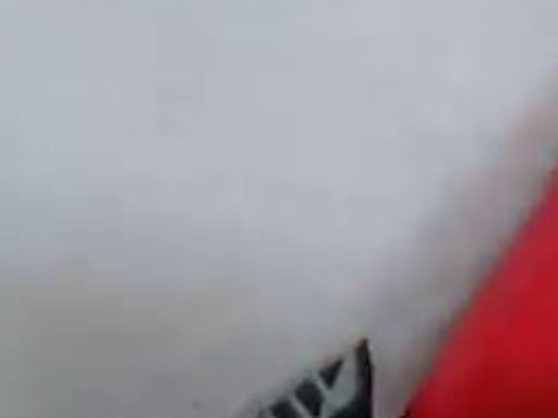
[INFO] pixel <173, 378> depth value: 130 mm.
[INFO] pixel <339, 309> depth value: 124 mm.
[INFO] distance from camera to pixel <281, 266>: 122 mm.
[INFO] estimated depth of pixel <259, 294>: 124 mm.
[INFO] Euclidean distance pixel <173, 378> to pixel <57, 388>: 15 mm.
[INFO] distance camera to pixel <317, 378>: 116 mm.
